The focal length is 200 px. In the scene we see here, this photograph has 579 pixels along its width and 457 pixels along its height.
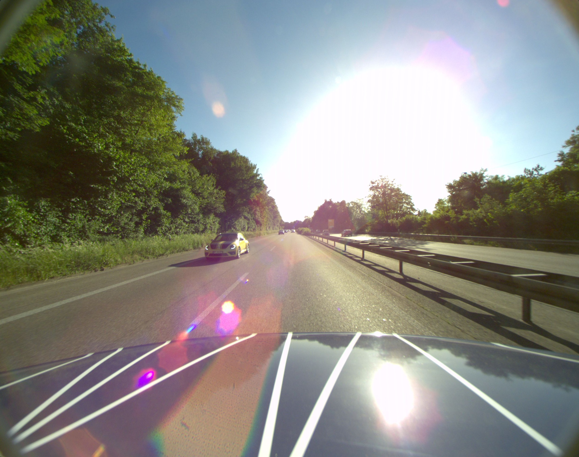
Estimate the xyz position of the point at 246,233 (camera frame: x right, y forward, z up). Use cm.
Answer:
(-921, 4195, -46)

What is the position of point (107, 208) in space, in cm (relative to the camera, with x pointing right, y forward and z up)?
(-1185, 1318, 143)

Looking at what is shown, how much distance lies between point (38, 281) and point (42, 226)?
4.58 m

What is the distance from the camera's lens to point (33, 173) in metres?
10.3

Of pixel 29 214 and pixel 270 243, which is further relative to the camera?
pixel 270 243

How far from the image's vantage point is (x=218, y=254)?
10.8m

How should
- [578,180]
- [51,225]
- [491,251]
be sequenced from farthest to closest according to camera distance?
[578,180]
[491,251]
[51,225]

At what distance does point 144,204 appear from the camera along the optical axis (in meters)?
16.7

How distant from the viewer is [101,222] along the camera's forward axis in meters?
12.9

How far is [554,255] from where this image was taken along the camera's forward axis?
12002mm

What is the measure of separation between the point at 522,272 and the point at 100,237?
73.9 feet

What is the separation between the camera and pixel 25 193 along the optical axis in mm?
9109

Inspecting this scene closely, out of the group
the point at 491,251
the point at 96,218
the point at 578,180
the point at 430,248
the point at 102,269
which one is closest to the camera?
the point at 102,269

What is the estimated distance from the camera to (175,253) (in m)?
14.5

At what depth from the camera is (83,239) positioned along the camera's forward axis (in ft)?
37.2

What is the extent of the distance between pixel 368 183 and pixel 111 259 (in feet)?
155

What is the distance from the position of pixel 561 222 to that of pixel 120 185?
29282 millimetres

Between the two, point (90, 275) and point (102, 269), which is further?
point (102, 269)

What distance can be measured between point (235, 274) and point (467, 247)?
767 inches

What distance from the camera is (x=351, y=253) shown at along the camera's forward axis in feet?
47.7

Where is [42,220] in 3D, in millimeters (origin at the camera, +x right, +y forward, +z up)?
(-11555, 9461, 500)

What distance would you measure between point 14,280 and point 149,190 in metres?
12.7

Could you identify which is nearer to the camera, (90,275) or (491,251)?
(90,275)
